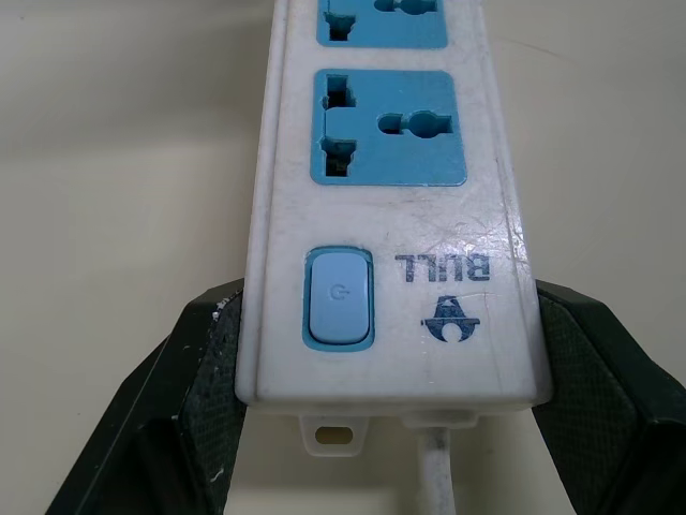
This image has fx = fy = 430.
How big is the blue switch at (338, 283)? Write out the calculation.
Physical size ≈ 2.0 cm
Edges: (338, 248), (338, 350)
Apparent size = 350 − 248 = 102 px
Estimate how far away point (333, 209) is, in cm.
8.6
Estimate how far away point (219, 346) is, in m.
0.070
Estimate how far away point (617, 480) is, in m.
0.061
